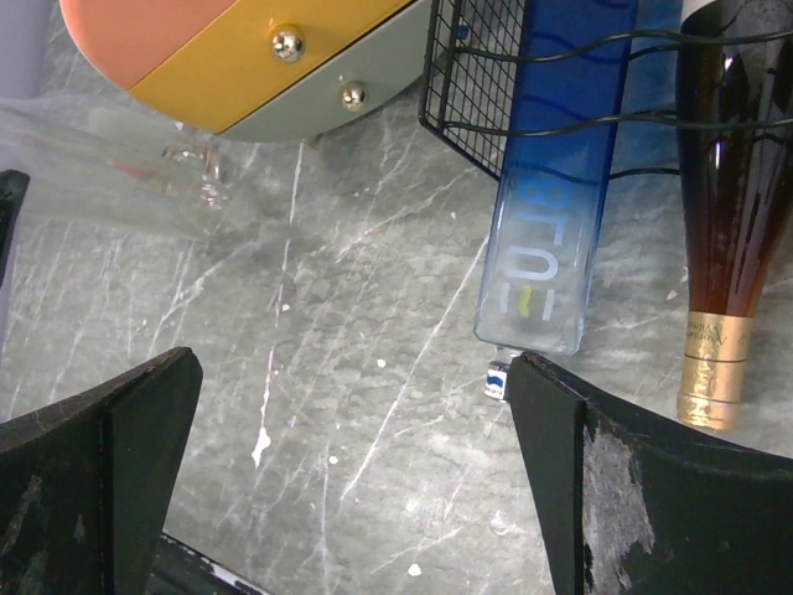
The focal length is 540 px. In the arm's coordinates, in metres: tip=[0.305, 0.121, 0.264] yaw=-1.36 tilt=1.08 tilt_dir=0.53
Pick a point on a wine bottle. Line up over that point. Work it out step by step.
Wine bottle: at (767, 81)
Where the gripper would land: (558, 361)
Gap right in the picture ≈ 0.122 m
Gap up in the picture ≈ 0.134 m
Picture right, in the arm's axes = (cos(yaw), sin(yaw)) = (cos(-1.36), sin(-1.36)) = (0.209, -0.978)
Picture up, in the arm's axes = (-sin(yaw), cos(yaw)) = (0.978, 0.209)
Move = gap right * picture right + gap up * picture up = 0.122 * (0.209, -0.978) + 0.134 * (0.978, 0.209) = (0.157, -0.091) m
Target = tip + move = (0.305, 0.121) + (0.157, -0.091) = (0.462, 0.030) m
Distance to move = sqrt(0.157^2 + (-0.091)^2) = 0.181 m
Already lined up (within 0.02 m)? 0.181 >= 0.02, so no
